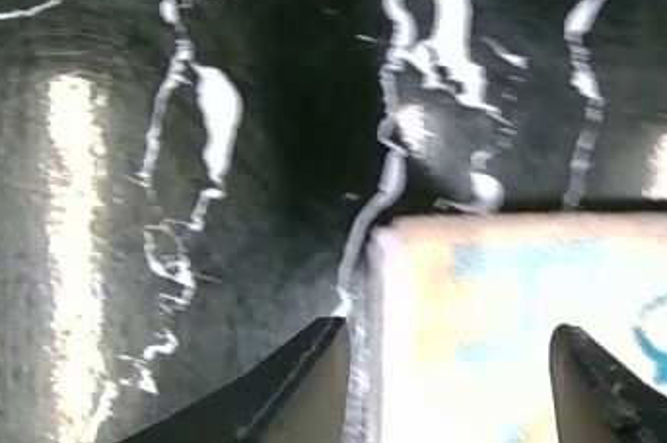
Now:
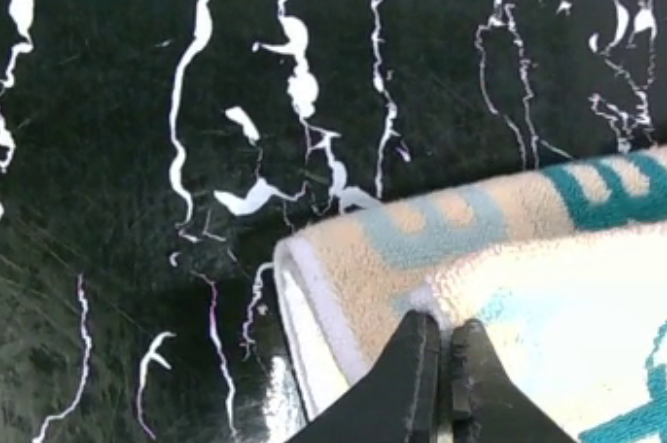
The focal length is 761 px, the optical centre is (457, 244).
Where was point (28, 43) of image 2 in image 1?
[218, 188]
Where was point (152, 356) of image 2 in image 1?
out of view
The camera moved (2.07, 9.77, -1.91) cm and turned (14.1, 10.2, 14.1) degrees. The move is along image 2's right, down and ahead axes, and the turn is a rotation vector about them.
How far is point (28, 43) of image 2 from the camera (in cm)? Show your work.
Same point in image 1: (218, 188)
Lens distortion: small
With the camera's turn undone = (218, 188) rotated by (-14.1, -10.2, -14.1) degrees = (69, 463)
Shift in y = 463 − 43 = 420 px
Pixels from centre = 463 − 244 = 219 px
Depth = (focal length × move down − pixels from centre × move ahead) / shift = (761 × 9.77 − 219 × (-1.91)) / 420 = (7434.97 − (-418.29)) / 420 = 7853.26 / 420 = 18.7 cm
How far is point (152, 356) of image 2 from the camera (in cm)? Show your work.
Same point in image 1: out of view, so can't triangulate
Depth ≈ 19.7 cm
